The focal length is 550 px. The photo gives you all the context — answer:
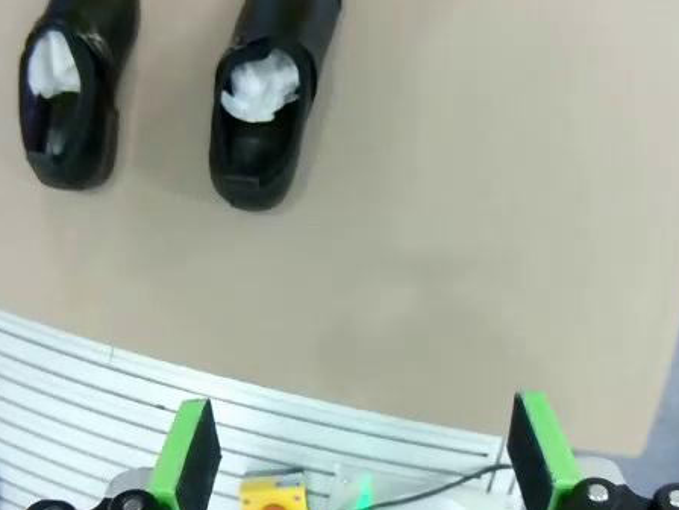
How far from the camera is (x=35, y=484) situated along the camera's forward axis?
0.609 metres

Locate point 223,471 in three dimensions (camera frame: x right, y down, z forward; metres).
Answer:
(-0.141, 0.260, 0.620)

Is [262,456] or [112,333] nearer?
[112,333]

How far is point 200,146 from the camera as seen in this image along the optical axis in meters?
0.478

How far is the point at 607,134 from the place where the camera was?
1.617ft

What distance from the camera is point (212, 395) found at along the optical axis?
61.4 cm

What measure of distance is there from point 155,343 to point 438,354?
25.9 cm

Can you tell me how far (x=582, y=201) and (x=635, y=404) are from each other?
0.221 m

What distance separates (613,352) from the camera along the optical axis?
0.499m

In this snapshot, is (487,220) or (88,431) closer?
(487,220)

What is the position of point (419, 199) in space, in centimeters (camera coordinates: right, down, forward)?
(7.1, -4.9, 48.7)

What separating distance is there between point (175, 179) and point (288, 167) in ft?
0.438

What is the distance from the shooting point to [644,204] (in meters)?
0.496

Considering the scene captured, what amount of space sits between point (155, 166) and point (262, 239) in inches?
4.71

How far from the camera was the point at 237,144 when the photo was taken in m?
0.408

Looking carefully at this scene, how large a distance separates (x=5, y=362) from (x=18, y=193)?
0.859ft

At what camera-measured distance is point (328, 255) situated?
48.5 cm

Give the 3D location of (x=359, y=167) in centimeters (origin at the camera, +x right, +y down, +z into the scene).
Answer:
(1.8, -7.7, 48.4)

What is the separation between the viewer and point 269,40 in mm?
387

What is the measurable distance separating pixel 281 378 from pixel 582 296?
29.6cm

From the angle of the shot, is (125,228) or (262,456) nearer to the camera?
(125,228)
